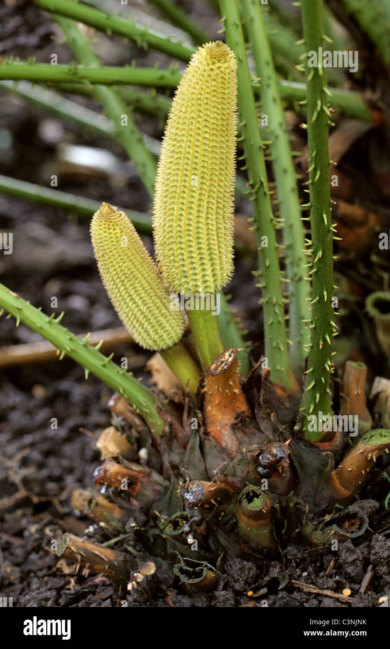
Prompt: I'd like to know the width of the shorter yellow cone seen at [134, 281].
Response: 0.043 m

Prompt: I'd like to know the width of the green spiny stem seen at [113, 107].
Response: 0.017 m

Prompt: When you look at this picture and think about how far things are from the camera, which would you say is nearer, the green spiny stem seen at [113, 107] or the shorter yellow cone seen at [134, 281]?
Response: the shorter yellow cone

